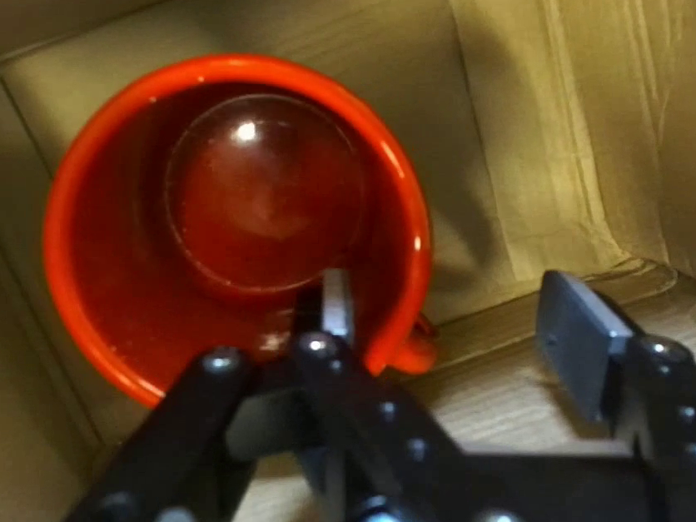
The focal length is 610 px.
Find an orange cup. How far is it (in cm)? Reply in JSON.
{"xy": [175, 280], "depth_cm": 21.9}
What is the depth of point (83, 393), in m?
0.25
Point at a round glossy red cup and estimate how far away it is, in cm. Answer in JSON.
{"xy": [145, 315], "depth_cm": 18.8}
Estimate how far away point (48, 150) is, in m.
0.23
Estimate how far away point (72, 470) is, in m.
0.23
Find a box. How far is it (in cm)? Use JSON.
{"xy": [608, 80], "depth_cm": 19.9}
